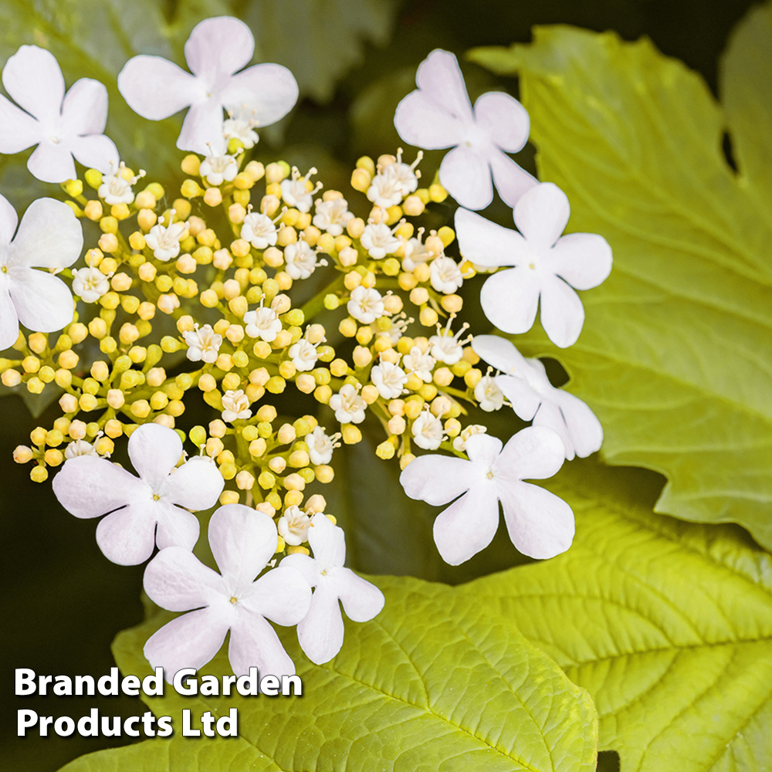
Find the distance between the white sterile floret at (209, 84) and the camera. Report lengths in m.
Approx. 0.138 meters
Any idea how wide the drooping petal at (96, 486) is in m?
Approx. 0.006 meters
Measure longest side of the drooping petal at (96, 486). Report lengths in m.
Approx. 0.010 meters
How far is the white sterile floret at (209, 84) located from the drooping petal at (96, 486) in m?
Approx. 0.054 meters
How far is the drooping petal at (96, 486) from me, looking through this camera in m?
Approx. 0.115 meters
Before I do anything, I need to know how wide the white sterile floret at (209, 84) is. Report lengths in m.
Approx. 0.022 meters
